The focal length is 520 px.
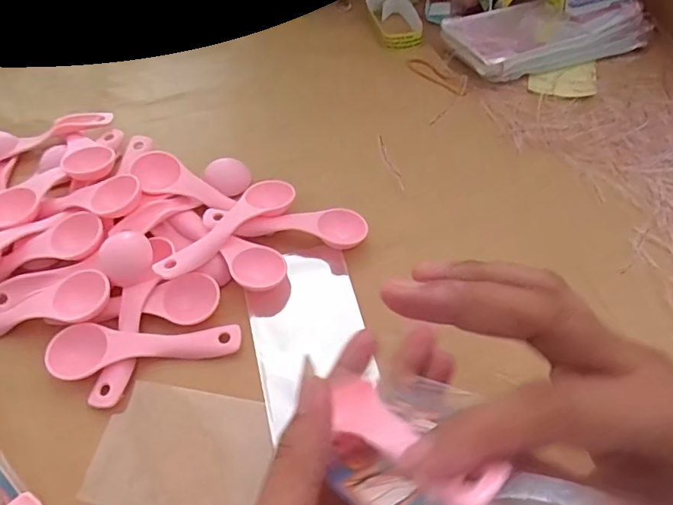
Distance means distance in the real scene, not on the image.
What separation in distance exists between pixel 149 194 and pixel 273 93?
6.73 inches

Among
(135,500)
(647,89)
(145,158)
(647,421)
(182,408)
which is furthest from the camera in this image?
(647,89)

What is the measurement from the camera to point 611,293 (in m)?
0.346

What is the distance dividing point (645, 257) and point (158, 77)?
440 millimetres

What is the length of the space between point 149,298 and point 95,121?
0.179m

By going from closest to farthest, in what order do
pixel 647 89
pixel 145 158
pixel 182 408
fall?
1. pixel 182 408
2. pixel 145 158
3. pixel 647 89

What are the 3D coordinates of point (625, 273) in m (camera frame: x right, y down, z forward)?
(0.204, 0.015, 0.354)

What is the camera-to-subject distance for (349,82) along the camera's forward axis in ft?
1.610

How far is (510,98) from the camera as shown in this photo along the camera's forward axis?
1.516 feet

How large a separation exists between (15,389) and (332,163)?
0.264 m

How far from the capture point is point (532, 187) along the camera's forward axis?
391 millimetres

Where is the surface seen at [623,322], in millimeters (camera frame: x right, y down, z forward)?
(192, 47, 335)

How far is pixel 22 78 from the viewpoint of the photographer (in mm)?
492

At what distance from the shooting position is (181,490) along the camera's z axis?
284 millimetres

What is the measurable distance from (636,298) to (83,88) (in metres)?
0.488

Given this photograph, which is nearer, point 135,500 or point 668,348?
point 135,500

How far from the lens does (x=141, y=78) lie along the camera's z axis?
49.1 cm

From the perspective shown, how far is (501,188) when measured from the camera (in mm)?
393

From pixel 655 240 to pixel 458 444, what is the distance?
0.292 metres

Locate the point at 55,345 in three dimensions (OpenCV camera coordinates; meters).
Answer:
(-0.169, 0.056, 0.322)

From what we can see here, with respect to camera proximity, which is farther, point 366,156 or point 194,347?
point 366,156

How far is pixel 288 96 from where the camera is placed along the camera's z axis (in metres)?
0.483
